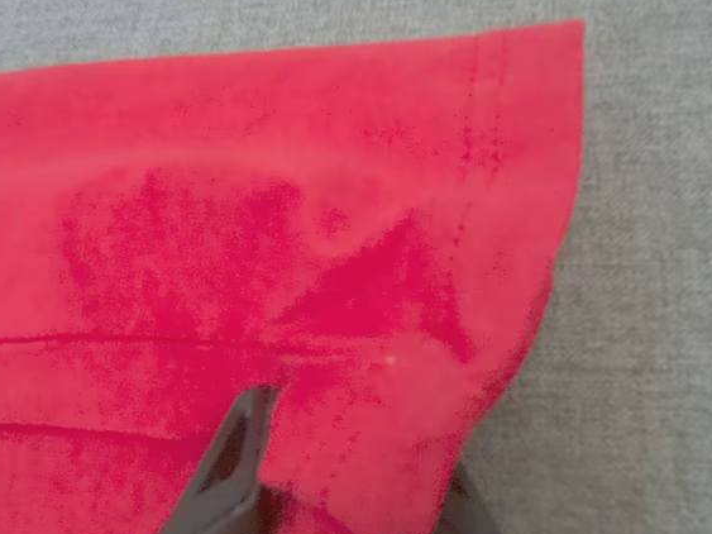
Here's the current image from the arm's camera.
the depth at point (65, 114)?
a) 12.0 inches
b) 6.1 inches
b) 6.1 inches
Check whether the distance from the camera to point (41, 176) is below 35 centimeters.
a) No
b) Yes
b) Yes
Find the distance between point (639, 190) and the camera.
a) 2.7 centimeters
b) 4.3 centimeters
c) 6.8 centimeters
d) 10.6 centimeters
d) 10.6 centimeters
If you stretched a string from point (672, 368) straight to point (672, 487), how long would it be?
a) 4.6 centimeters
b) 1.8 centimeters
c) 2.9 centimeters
b) 1.8 centimeters
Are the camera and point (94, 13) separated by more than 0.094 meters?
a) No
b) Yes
b) Yes
